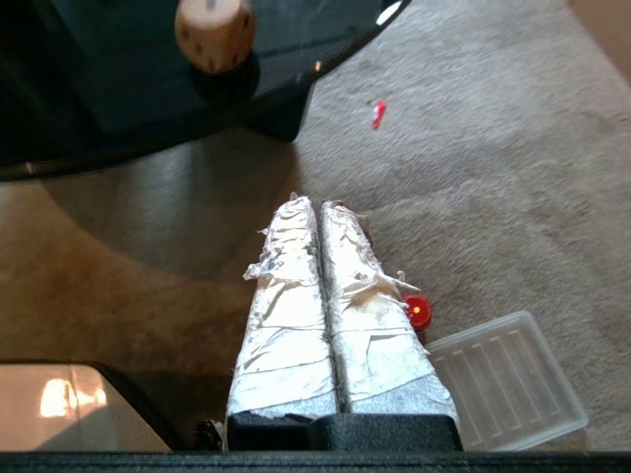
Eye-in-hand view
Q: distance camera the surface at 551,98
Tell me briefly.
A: The surface at 551,98 is at a depth of 93.9 cm.
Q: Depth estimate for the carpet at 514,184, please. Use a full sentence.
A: Relative to the camera, the carpet at 514,184 sits at a depth of 85.2 cm.
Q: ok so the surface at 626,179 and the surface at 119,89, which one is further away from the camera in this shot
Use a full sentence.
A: From the camera's viewpoint, the farther of the surface at 626,179 and the surface at 119,89 is the surface at 626,179.
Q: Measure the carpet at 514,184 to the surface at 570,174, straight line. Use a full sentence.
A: Between the carpet at 514,184 and the surface at 570,174, the distance is 11.5 cm.
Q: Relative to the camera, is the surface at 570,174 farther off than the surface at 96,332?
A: yep
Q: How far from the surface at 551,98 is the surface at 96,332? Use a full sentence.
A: The segment joining the surface at 96,332 and the surface at 551,98 has a length of 102.1 cm.
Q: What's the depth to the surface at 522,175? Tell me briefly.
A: The depth at the surface at 522,175 is 86.1 cm.
